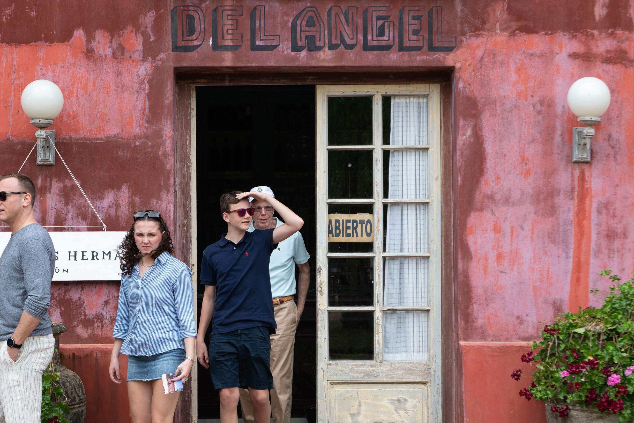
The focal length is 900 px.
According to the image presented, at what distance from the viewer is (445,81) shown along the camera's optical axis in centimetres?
653

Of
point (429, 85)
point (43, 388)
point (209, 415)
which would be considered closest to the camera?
point (43, 388)

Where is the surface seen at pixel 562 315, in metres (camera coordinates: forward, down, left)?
(6.20, 0.71, -1.68)

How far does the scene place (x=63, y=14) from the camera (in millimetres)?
6281

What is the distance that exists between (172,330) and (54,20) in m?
2.50

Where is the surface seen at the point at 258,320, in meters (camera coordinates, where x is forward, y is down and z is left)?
(5.72, 0.69, 0.37)

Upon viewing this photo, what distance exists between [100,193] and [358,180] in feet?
6.06

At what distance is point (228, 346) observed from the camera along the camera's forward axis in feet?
18.6

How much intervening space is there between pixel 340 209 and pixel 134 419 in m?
2.21

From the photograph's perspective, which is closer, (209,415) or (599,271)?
(599,271)

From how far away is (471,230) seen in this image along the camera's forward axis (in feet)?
20.5

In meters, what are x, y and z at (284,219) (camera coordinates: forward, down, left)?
(5.67, 0.05, 0.20)

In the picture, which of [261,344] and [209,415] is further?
[209,415]

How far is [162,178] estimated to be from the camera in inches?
246

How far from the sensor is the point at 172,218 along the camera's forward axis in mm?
6287

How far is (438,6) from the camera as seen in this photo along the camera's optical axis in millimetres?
6322

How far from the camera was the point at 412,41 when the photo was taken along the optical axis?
630cm

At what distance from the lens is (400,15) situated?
6.32m

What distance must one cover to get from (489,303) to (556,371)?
2.59 ft

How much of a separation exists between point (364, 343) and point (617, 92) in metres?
2.51

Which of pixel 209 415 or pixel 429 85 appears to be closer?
pixel 429 85

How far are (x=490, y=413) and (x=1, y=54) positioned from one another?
4168 millimetres

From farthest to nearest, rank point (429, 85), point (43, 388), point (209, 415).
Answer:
1. point (209, 415)
2. point (429, 85)
3. point (43, 388)
